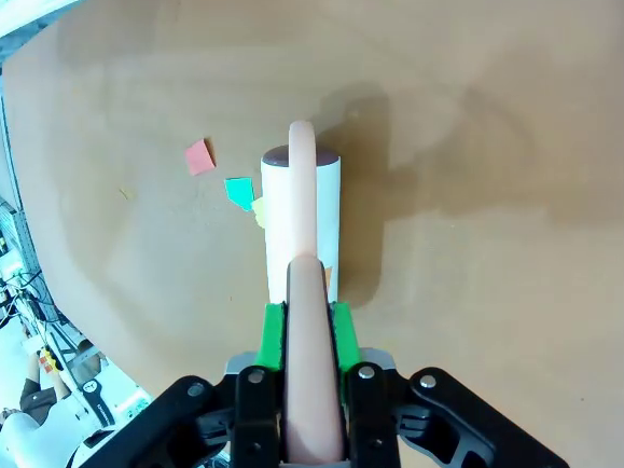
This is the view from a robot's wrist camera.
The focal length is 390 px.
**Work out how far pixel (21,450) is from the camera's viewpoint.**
about 574 millimeters

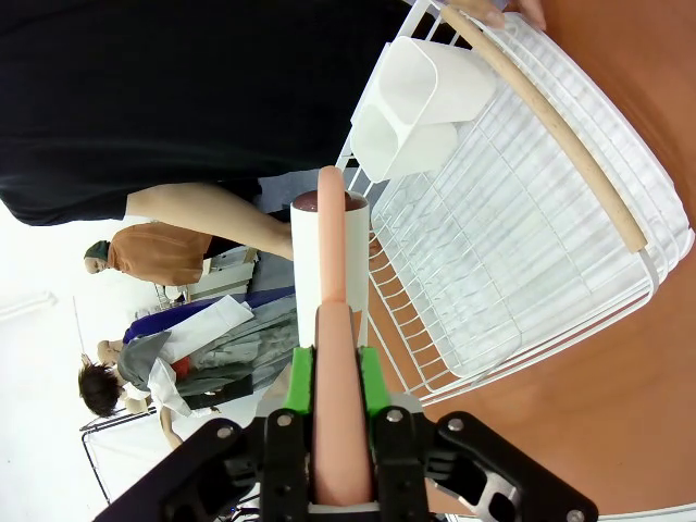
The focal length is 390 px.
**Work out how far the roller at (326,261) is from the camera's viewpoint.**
about 169 millimeters

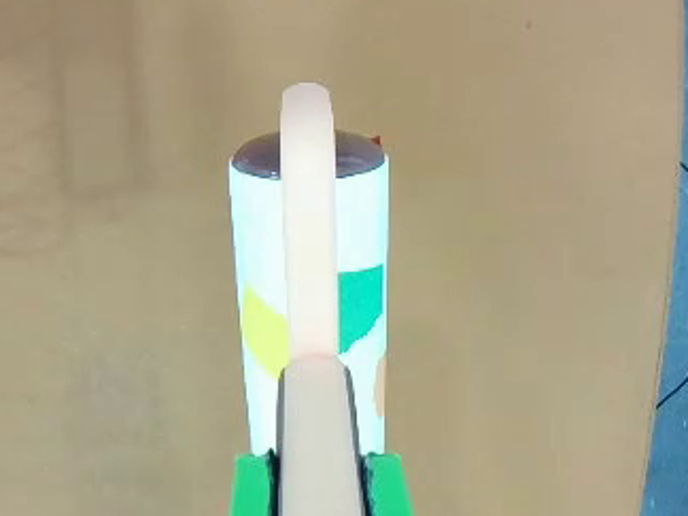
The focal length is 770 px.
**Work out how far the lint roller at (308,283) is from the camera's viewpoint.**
about 171 millimeters

